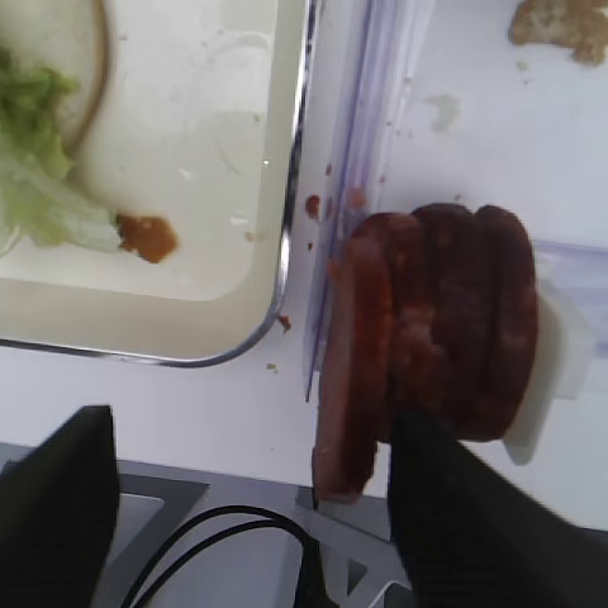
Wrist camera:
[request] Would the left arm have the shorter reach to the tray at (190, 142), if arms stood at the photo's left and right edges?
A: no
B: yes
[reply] B
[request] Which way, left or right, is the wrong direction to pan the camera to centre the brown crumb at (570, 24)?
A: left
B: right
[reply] A
